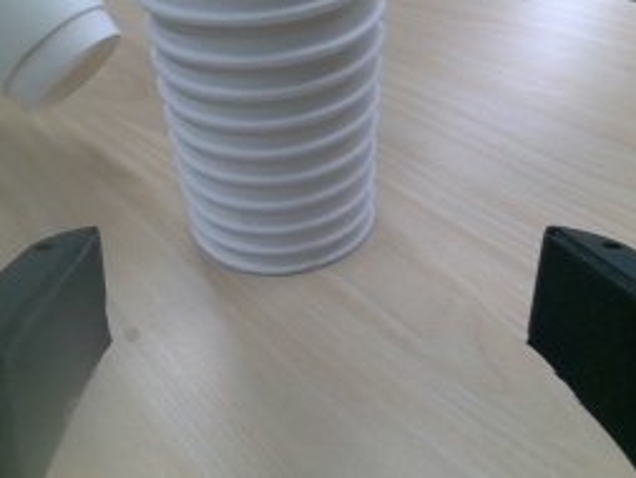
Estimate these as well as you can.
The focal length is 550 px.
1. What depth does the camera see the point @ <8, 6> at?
It's about 8.3 inches away.
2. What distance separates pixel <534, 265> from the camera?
It's about 9.1 inches away.
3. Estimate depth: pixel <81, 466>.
I'd estimate 6.8 inches.
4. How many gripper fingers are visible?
There are two gripper fingers visible.
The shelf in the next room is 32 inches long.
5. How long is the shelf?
32 inches
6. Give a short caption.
White ribbed stack on a wooden table
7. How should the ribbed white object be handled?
Grip it gently around the sides and keep it upright so that it doesn't topple or come apart.
